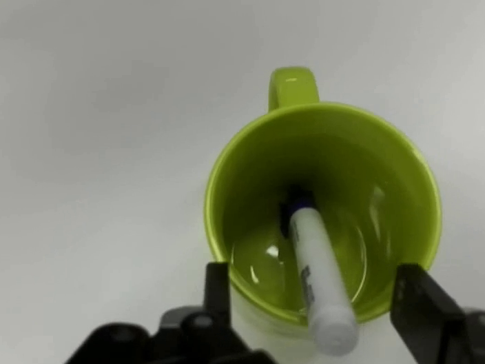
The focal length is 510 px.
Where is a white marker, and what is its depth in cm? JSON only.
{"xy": [325, 297], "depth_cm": 15.9}
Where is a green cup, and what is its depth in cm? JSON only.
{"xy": [319, 145], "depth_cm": 20.8}
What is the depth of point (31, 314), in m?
0.27
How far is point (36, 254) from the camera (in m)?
0.28
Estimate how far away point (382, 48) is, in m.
0.30
